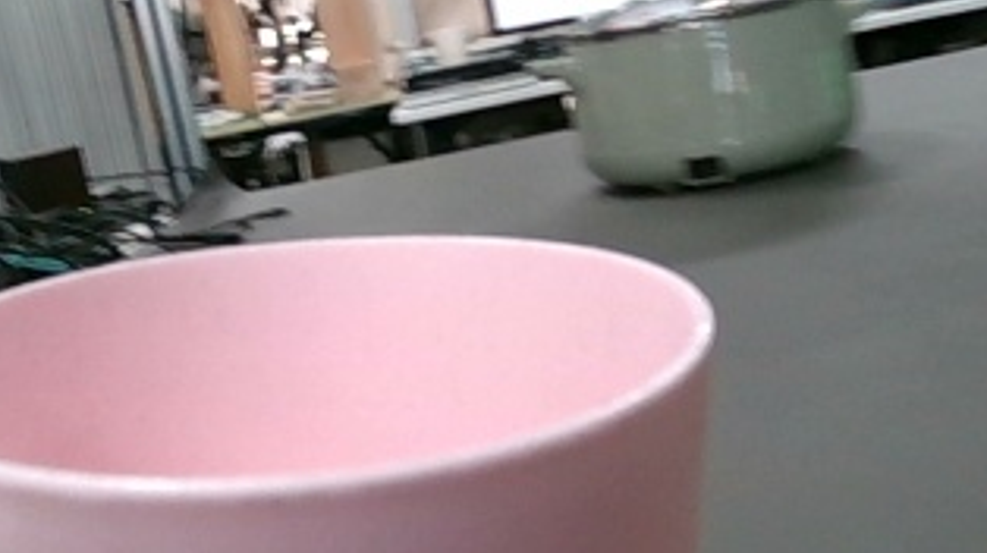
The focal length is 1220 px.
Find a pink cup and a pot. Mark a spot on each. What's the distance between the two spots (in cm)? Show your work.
Pink cup: pixel (300, 538), depth ~ 7.8 cm
Pot: pixel (705, 83), depth ~ 96.8 cm
Difference across the image ~ 26.1 cm
Depth difference = 96.8 - 7.8 = 89.0 cm
Total distance = sqrt(difference across the image**2 + depth difference**2) = sqrt(26.1**2 + 89.0**2) = 92.7 cm
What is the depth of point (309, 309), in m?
0.148
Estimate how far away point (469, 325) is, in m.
0.143
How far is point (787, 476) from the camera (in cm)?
43.2
